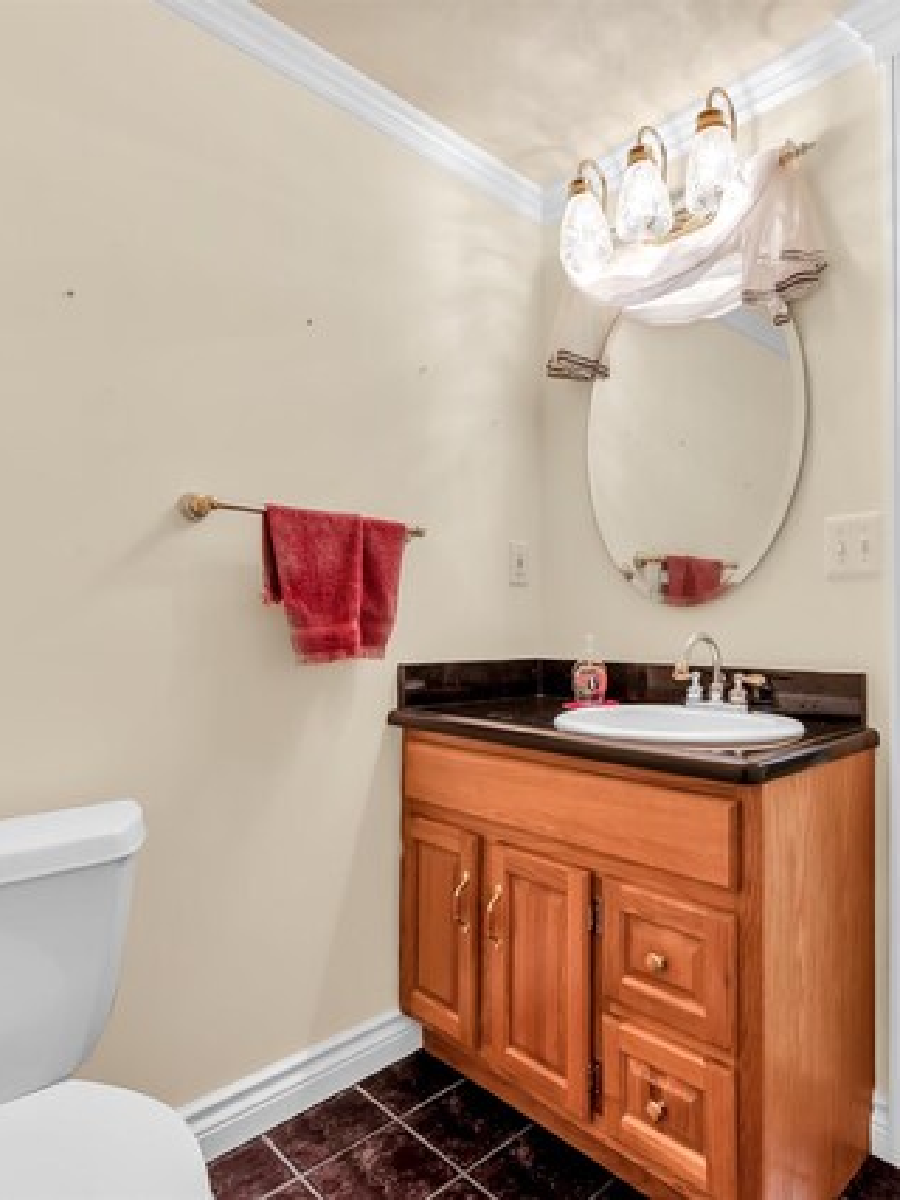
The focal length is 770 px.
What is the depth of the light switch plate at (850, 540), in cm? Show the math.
Endpoints: (853, 513), (853, 577)
Real span ≈ 13.2 cm
Apparent span = 577 - 513 = 64 px
Depth = focal length × real span / apparent span = 770 × 13.2 / 64 = 158.8 cm
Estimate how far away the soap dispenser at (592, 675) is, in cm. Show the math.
Endpoints: (589, 634), (589, 706)
Real span ≈ 18.1 cm
Apparent span = 706 - 634 = 72 px
Depth = focal length × real span / apparent span = 770 × 18.1 / 72 = 193.6 cm
